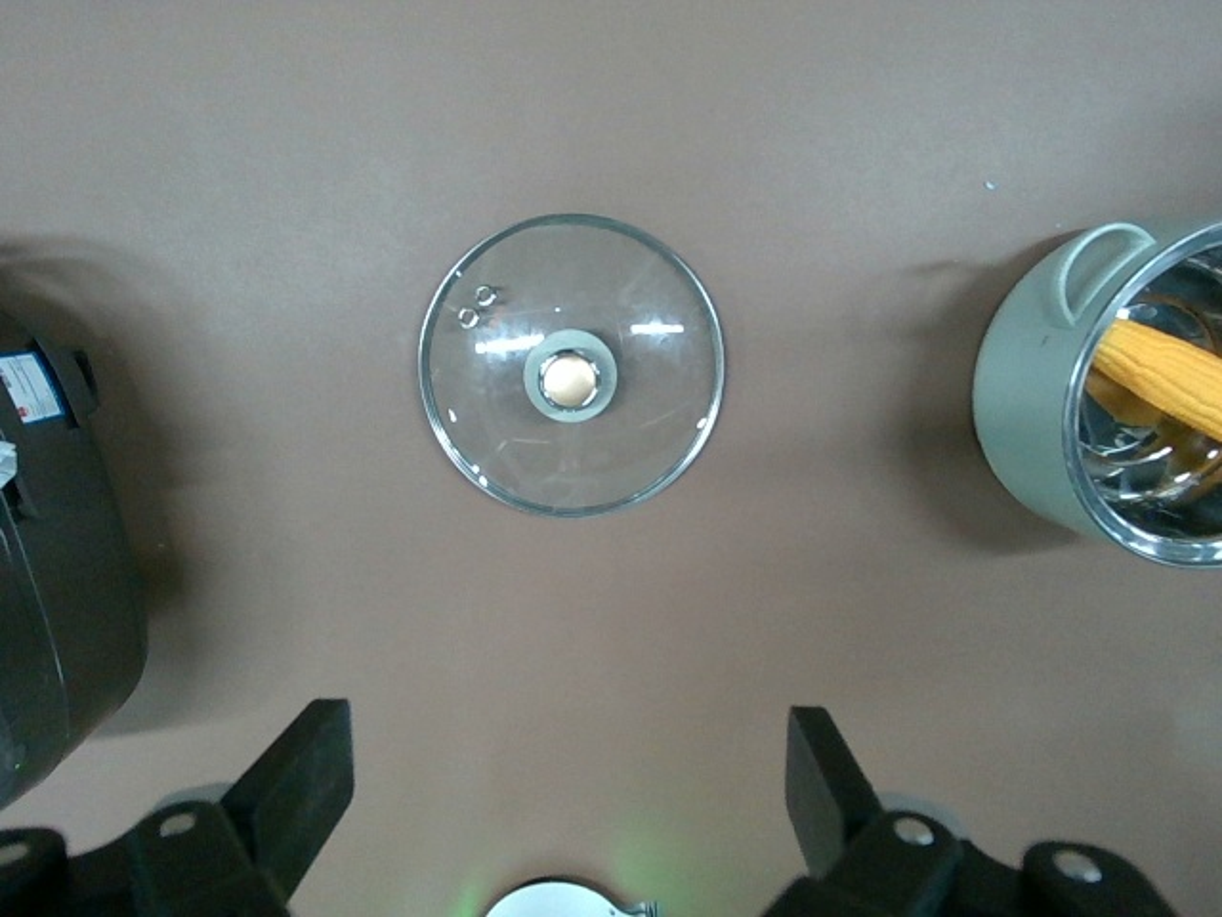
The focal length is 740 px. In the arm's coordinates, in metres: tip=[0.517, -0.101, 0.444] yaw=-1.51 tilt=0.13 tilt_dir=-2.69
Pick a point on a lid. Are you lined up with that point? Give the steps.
Lid: pixel (569, 363)
Going straight down, the gripper lands at: (576, 432)
Error right in the image ≈ -0.002 m
Error up in the image ≈ 0.058 m
Image right, in the arm's axes = (cos(yaw), sin(yaw)) = (cos(-1.51), sin(-1.51)) = (0.061, -0.998)
Image up, in the arm's axes = (-sin(yaw), cos(yaw)) = (0.998, 0.061)
Move = error right × image right + error up × image up = -0.002 × (0.061, -0.998) + 0.058 × (0.998, 0.061) = (0.058, 0.006) m
Target = tip + move = (0.517, -0.101) + (0.058, 0.006) = (0.575, -0.095) m
Length of the move = √(0.058² + 0.006²) = 0.058 m
Lined up (within 0.02 m)? 0.058 ≥ 0.02, so no
